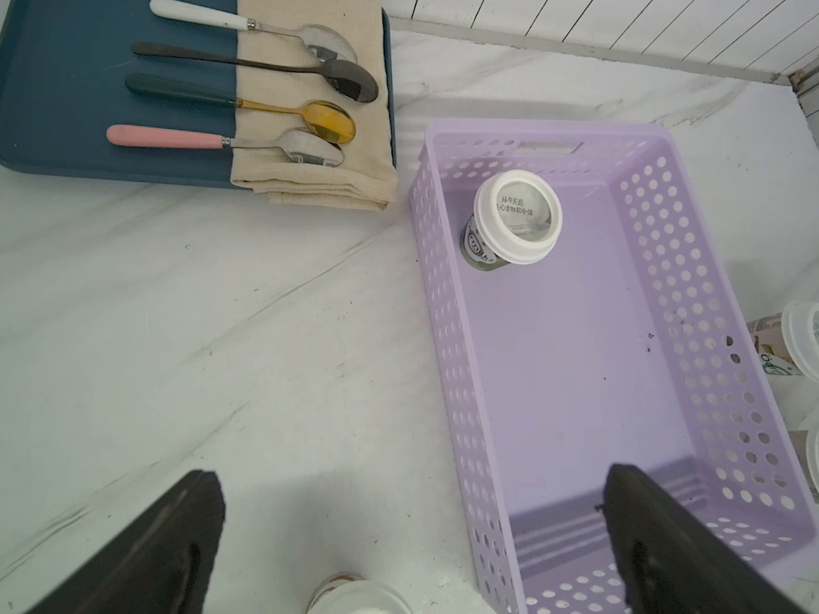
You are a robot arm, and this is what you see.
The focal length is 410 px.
Question: Does dragging the basket seen at (597, 360) rightward take it away from the middle of the image?
Answer: Yes

Question: To get closer to the yogurt cup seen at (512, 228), which way should the gripper slide sideways in the camera's view, right or left?
Answer: Right

Question: If this image were spun half a turn, would the gripper appear left of the yogurt cup?
Answer: No

